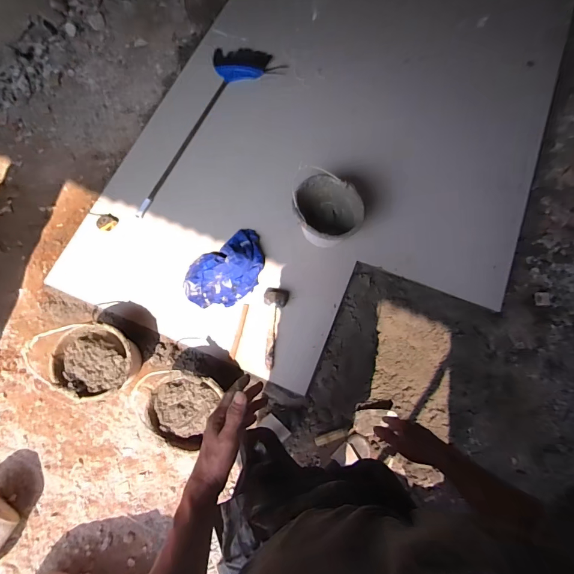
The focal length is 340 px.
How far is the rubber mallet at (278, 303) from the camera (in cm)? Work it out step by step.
Endpoints: (270, 287), (270, 370)
True size ≈ 33.1 cm
Size in the image = 370 - 287 = 83 px
Distance = focal length * true size / size in the image = 340 * 33.1 / 83 = 135.6 cm
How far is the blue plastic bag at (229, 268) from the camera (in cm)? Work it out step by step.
Endpoints: (187, 298), (262, 248)
True size ≈ 38.0 cm
Size in the image = sqrt((262 - 187)^2 + (298 - 248)^2) = 90 px
Distance = focal length * true size / size in the image = 340 * 38.0 / 90 = 143.6 cm
